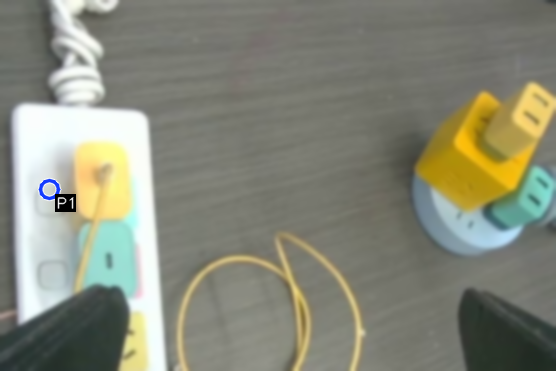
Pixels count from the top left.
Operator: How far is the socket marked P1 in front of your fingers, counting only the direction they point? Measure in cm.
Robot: 14.9 centimeters from the fingertips.
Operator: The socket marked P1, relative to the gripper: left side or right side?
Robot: Left!
